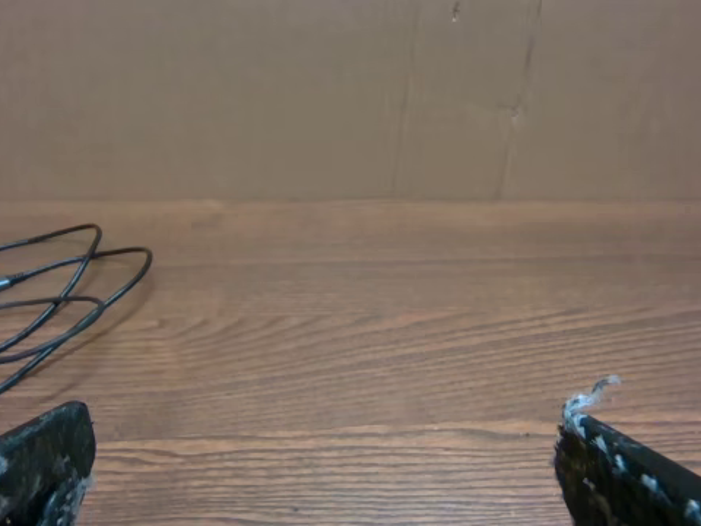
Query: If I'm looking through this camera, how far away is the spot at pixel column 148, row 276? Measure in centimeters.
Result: 44.1 cm
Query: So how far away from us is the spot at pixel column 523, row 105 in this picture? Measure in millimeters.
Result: 601 mm
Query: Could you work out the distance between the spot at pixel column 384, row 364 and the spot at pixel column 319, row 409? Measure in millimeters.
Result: 67 mm
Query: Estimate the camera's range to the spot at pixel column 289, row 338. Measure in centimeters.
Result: 37.7 cm
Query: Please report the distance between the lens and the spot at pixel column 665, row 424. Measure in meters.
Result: 0.325 m
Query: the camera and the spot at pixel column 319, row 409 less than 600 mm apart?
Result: Yes
